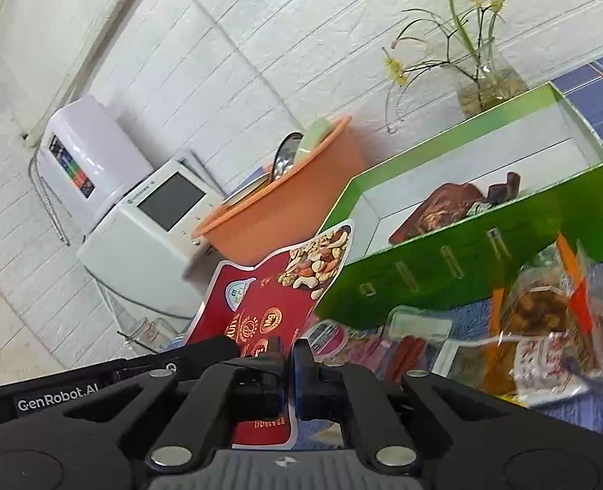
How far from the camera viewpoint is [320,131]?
57.5 cm

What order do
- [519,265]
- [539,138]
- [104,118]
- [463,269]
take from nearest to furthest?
[519,265]
[463,269]
[539,138]
[104,118]

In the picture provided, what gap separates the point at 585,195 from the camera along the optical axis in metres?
0.182

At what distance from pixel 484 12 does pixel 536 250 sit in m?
0.380

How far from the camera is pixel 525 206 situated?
205mm

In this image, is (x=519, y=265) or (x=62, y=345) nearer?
(x=519, y=265)

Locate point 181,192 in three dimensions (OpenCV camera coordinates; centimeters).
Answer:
(-29.0, -13.0, 89.4)

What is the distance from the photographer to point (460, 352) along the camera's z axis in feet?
0.724

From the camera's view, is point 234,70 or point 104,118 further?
point 104,118

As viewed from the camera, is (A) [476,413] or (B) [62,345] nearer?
(A) [476,413]

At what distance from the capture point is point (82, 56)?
0.814m

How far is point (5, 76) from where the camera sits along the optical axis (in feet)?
3.363

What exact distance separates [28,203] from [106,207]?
466 millimetres

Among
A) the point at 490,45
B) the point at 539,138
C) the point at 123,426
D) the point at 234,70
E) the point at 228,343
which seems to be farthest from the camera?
the point at 234,70

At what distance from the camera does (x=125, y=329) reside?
3.751 ft

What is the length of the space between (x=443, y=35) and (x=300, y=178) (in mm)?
357

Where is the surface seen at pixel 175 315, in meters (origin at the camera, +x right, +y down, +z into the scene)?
(-0.335, 0.187, 0.972)

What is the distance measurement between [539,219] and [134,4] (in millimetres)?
932

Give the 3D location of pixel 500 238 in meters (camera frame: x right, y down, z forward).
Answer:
(0.129, -0.005, 0.226)

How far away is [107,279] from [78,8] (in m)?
0.802

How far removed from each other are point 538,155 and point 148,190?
790 mm

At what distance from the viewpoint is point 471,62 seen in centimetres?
46.2

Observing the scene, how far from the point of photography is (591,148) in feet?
0.739
